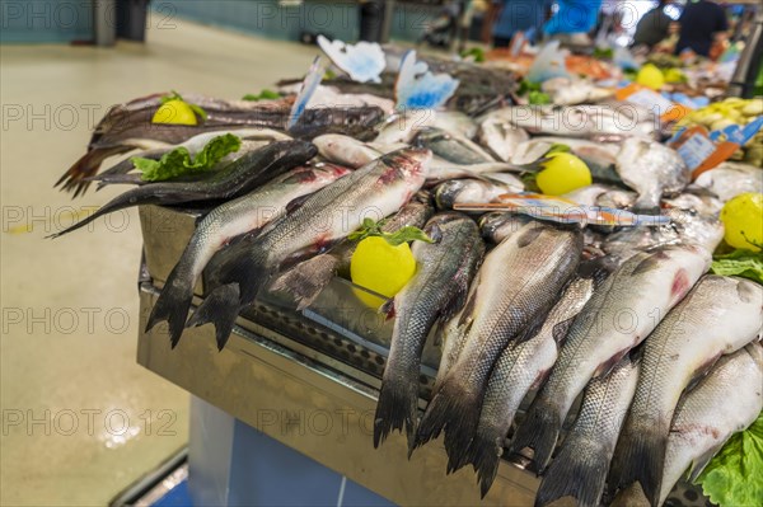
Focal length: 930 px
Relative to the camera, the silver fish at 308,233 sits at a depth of 42.7 inches.
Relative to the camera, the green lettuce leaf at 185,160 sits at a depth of 48.5 inches.
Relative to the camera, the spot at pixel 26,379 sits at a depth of 65.3 inches.
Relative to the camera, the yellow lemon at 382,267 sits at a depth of 40.5 inches.
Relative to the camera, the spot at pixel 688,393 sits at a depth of 39.0 inches.
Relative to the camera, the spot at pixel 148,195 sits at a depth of 44.8 inches.
